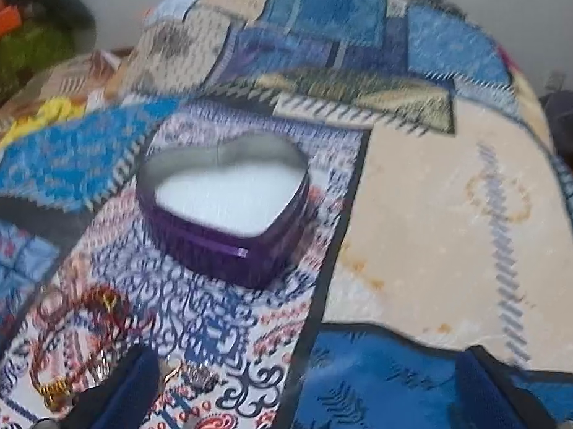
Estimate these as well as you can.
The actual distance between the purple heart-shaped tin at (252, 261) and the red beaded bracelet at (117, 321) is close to 7.7 centimetres.
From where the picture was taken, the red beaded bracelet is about 17.4 centimetres away.
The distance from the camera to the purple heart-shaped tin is 17.7 centimetres.
